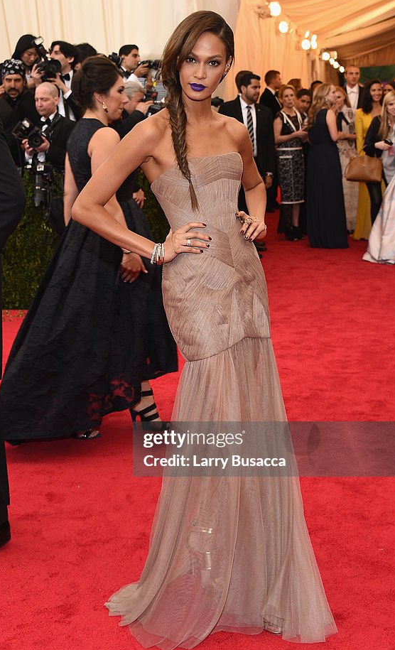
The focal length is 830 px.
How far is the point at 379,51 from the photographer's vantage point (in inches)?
1164

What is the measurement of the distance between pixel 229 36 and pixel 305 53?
59.4ft

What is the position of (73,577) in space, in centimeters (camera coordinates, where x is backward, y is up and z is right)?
(-272, -82, -40)

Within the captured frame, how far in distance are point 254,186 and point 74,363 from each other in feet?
4.78

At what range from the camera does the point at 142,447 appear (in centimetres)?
390

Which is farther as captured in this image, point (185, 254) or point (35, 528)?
point (35, 528)

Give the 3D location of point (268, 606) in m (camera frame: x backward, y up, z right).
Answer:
(-2.32, -0.78, 0.20)

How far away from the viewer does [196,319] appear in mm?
2248

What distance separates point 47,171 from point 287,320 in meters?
2.10

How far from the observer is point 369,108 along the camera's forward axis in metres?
9.74

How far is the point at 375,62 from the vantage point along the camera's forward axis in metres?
29.8

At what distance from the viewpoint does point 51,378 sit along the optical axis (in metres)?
3.76

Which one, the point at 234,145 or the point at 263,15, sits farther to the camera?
the point at 263,15

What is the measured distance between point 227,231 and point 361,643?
1188mm

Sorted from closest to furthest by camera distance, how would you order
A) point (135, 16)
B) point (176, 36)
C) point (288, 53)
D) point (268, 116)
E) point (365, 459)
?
point (176, 36)
point (365, 459)
point (135, 16)
point (268, 116)
point (288, 53)

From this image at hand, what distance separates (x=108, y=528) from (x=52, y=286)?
1211mm

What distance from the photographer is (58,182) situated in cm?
632

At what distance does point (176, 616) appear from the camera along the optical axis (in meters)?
2.31

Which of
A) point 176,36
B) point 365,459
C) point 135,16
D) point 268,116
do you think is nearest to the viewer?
point 176,36

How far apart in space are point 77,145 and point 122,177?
1464 millimetres

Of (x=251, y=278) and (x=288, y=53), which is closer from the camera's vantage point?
(x=251, y=278)

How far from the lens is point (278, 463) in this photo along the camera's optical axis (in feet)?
7.72

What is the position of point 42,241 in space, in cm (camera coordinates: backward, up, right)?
(-653, 65, -121)
